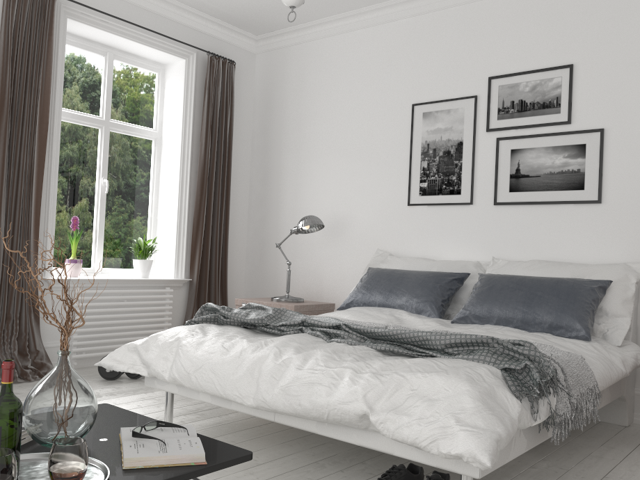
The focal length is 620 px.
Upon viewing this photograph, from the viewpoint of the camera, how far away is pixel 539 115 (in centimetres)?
429

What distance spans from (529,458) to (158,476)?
201 centimetres

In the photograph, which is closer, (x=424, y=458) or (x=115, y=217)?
(x=424, y=458)

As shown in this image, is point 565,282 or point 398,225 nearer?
point 565,282

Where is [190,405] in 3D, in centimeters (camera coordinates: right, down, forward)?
(-77, 99, 366)

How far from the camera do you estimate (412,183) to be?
4.89 metres

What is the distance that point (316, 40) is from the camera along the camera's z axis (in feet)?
18.4

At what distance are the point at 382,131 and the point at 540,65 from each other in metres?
1.32

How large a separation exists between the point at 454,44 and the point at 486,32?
26cm

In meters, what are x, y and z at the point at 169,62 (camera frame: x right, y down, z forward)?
(-1.36, -1.60, 5.55)

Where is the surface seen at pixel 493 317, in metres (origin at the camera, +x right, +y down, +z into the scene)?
(1.04, 0.46, 3.70)

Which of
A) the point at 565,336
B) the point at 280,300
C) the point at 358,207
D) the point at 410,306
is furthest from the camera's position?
the point at 358,207

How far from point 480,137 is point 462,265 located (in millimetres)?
968

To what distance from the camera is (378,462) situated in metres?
2.81

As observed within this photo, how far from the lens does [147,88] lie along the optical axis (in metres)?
5.52

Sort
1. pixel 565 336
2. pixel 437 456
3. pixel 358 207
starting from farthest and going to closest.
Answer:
pixel 358 207 → pixel 565 336 → pixel 437 456

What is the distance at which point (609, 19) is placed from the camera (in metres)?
4.05

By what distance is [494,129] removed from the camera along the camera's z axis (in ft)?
14.7

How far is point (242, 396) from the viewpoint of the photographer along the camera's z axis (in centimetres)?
263

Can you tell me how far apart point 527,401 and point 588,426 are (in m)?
1.70

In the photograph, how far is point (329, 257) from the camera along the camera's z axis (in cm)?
537

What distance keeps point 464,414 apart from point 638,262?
232 cm

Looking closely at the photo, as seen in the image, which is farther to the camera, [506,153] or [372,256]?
[372,256]
